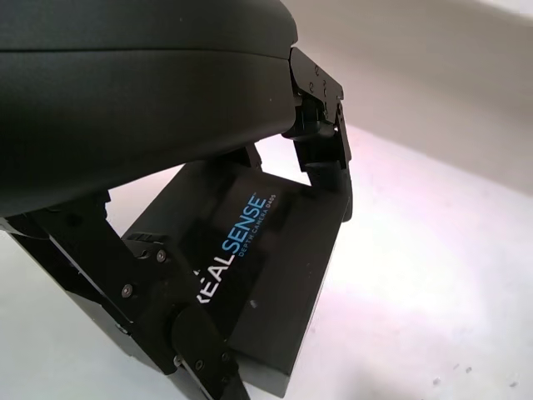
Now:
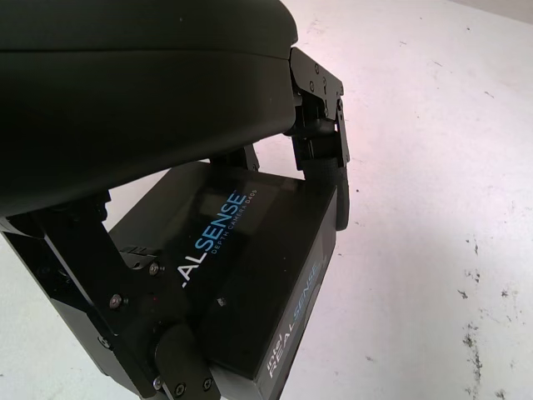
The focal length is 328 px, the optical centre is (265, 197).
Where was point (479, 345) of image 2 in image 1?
out of view
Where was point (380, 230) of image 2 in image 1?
out of view
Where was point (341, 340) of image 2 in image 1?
out of view
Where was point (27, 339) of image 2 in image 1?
out of view
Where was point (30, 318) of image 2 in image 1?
out of view
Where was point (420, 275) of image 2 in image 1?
out of view
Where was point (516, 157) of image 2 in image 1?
out of view
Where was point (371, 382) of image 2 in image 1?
out of view
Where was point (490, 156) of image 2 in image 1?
out of view
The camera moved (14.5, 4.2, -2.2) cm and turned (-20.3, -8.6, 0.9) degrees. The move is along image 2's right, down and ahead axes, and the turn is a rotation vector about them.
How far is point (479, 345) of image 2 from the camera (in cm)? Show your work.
Same point in image 1: out of view, so can't triangulate
Estimated depth ≈ 22.6 cm
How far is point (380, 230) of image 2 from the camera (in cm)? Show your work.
Same point in image 1: out of view, so can't triangulate
Estimated depth ≈ 26.1 cm
